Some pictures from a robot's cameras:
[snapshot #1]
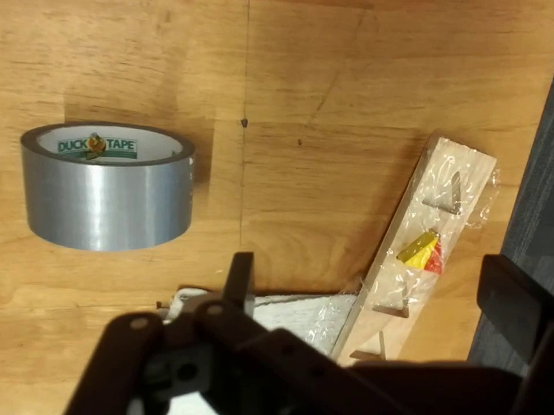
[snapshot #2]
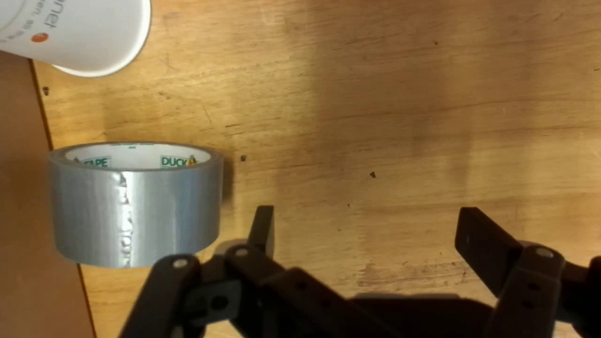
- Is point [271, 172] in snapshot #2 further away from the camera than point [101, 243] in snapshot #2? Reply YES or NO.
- YES.
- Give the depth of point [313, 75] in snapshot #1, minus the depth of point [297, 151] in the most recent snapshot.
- 4.7 cm.
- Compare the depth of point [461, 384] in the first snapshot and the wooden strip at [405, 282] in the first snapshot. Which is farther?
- The wooden strip at [405, 282] in the first snapshot.
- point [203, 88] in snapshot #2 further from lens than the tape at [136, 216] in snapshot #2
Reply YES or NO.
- YES.
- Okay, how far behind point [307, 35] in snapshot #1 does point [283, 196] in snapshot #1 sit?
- Around 4.3 cm.
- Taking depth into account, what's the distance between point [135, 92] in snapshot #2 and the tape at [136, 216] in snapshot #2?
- Around 10.7 cm.
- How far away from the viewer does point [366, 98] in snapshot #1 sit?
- Around 30.1 cm.
